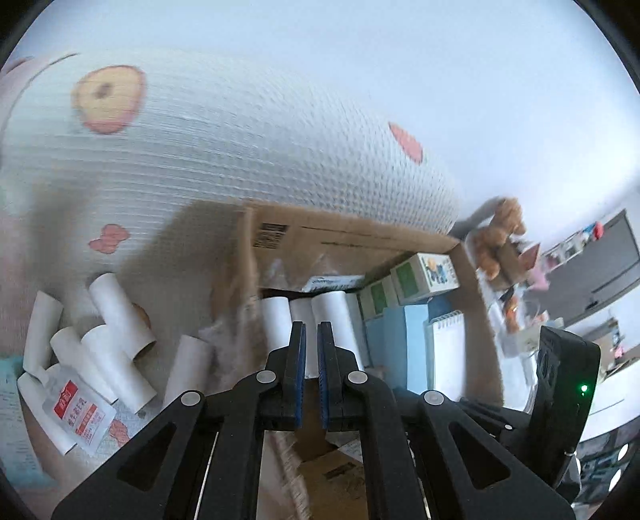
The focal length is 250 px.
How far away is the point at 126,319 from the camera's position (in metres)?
0.206

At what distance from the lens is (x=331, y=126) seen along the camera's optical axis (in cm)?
17.0

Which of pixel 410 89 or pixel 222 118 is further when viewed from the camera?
pixel 410 89

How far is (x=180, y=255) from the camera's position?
9.80 inches

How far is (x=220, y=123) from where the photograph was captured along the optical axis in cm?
13.6

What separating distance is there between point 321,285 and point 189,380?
0.617 feet

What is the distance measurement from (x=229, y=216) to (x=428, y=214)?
22.2cm

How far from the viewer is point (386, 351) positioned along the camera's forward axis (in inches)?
10.68

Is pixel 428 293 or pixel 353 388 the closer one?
pixel 353 388

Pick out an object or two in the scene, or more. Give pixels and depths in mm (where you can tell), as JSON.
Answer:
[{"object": "waffle-textured white cushion", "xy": [240, 152], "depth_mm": 157}, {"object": "red-and-white sachet", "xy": [78, 408]}, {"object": "plush toy", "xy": [500, 232], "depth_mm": 573}]

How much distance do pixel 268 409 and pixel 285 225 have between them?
0.142 metres

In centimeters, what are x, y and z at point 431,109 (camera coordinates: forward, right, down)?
(27.1, 16.7, -22.6)

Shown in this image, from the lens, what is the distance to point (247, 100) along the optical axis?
0.444 feet

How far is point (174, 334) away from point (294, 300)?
161 millimetres

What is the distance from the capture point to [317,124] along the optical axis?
0.536ft

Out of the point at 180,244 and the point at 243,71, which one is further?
the point at 180,244

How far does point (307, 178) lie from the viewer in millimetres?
192

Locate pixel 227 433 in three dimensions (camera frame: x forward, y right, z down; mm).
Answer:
(53, -24, 45)
